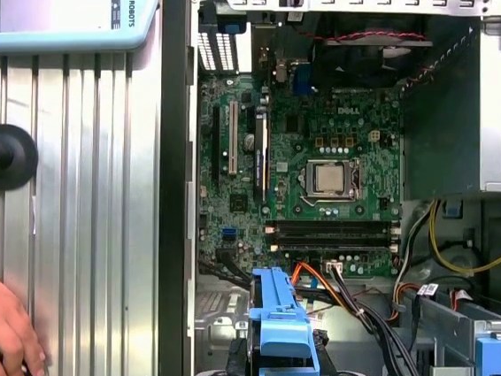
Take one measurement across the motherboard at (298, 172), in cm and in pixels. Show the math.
Physical size ≈ 20.4 cm
Edges: (296, 260), (301, 92)
Size in pixels = sqrt((301 - 296)^2 + (260 - 92)^2) = 168 px
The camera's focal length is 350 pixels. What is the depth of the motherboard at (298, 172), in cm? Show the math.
Distance = focal length * physical size / size in pixels = 350 * 20.4 / 168 = 42.5 cm
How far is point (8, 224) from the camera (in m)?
0.442
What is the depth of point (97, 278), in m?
0.442
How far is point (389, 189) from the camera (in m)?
0.426
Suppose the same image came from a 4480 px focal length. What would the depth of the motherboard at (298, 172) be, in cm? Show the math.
Distance = focal length * physical size / size in pixels = 4480 * 20.4 / 168 = 544.0 cm
